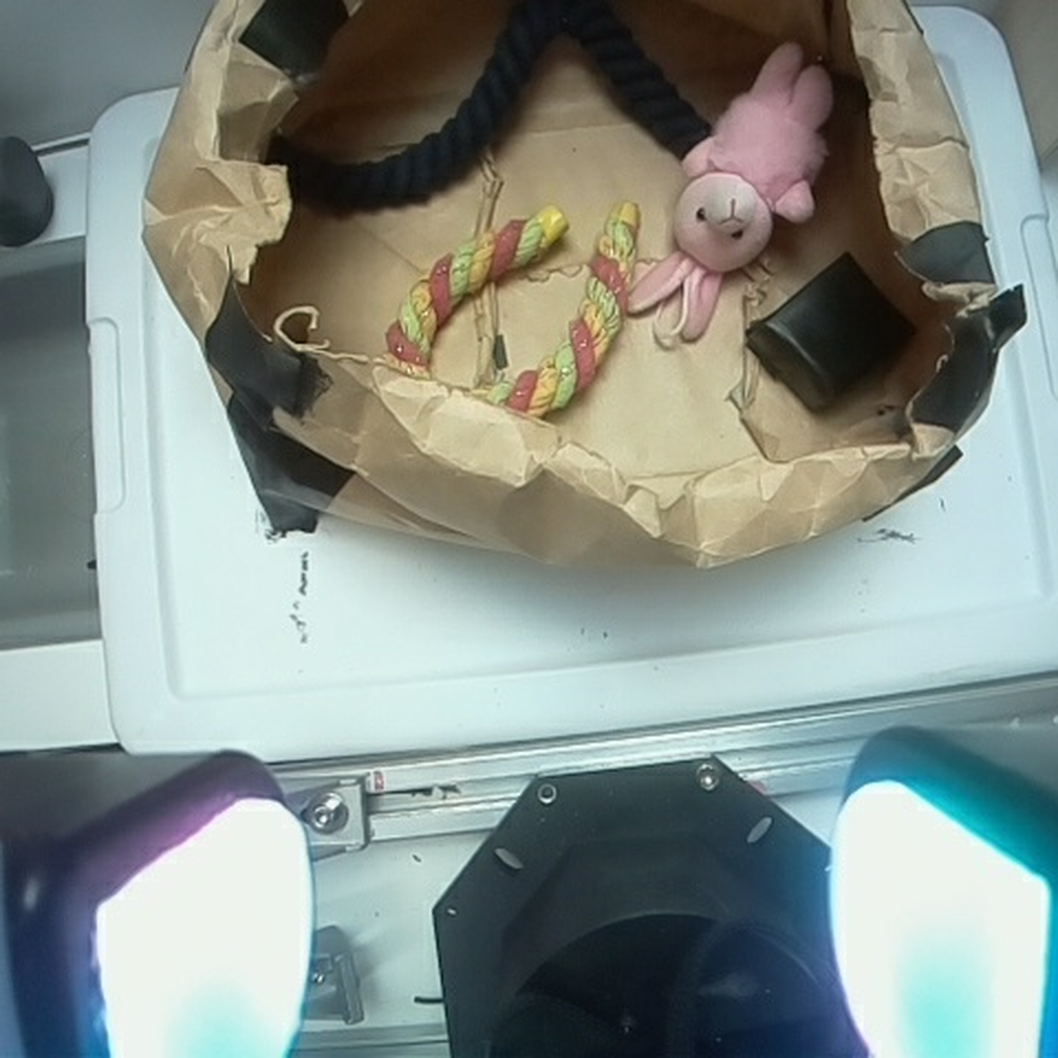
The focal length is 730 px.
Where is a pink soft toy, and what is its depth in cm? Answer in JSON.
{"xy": [750, 175], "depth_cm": 26.7}
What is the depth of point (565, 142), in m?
0.308
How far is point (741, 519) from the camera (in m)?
0.199
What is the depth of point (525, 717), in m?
0.290
